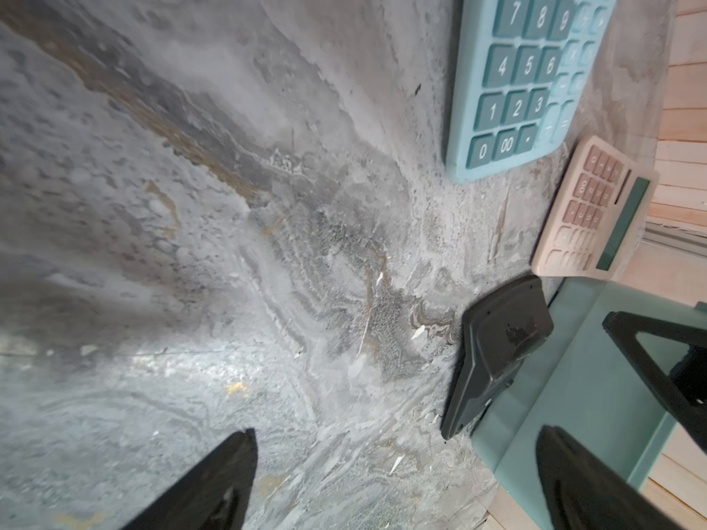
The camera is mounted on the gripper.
**Question:** In 3D, how far are the fingertips from the blue calculator at (529, 43)?
A: 0.358 m
B: 0.165 m
C: 0.035 m
D: 0.076 m
**Answer:** B

